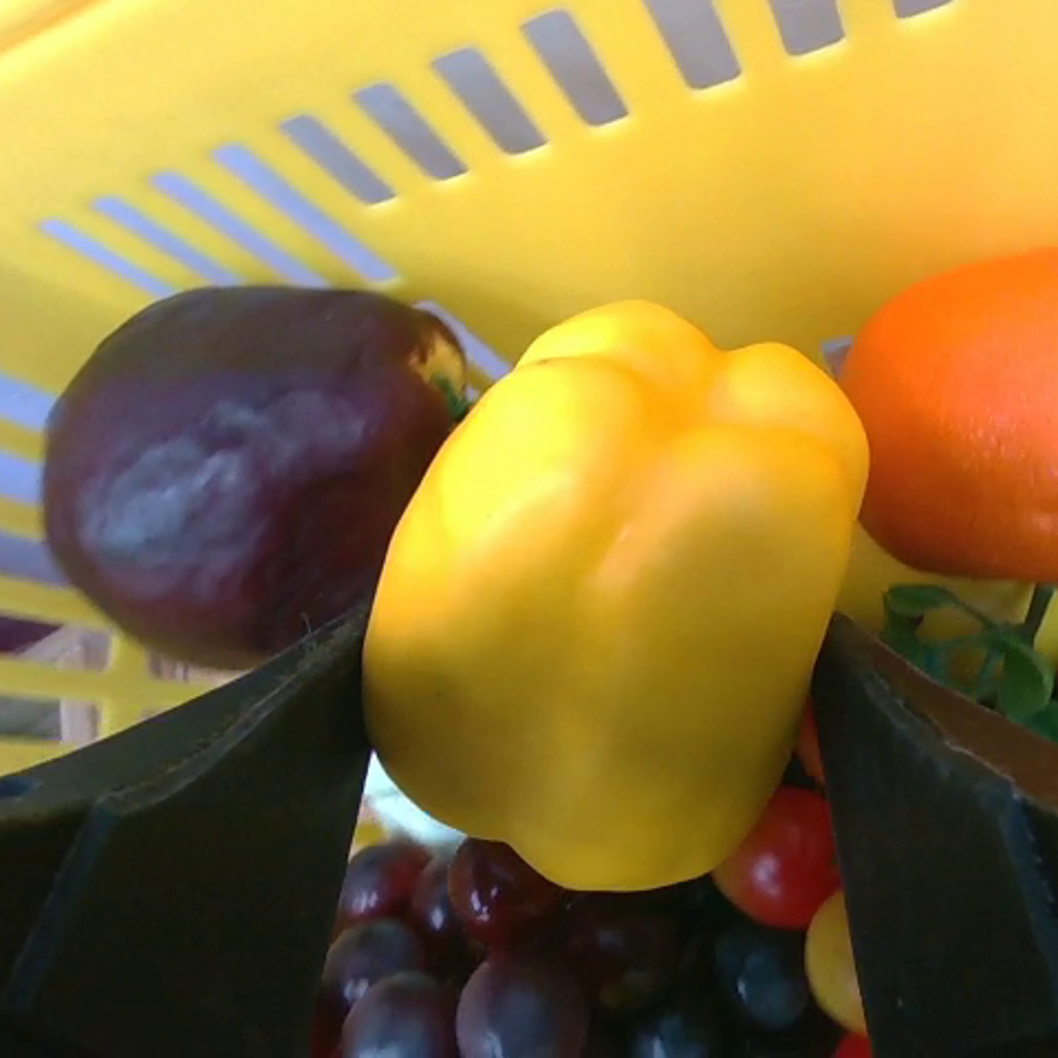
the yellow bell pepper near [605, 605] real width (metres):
0.06
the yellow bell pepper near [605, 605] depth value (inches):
4
